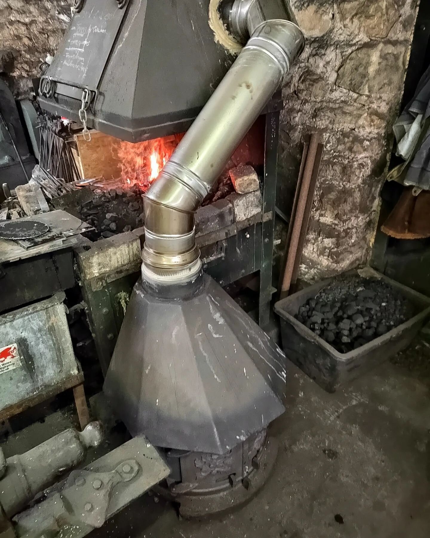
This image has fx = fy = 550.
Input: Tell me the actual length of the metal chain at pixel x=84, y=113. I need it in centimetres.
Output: Roughly 20 cm at its longest.
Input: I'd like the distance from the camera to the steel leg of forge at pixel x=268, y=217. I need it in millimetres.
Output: Its depth is about 2630 mm.
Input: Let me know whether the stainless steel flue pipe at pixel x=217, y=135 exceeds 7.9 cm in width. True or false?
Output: true
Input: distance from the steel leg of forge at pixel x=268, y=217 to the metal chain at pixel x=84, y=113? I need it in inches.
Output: Close to 39 in.
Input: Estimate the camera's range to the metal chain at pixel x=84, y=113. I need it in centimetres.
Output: Estimated at 211 cm.
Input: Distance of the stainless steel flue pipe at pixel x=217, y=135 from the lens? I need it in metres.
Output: Roughly 1.89 m from the viewpoint.
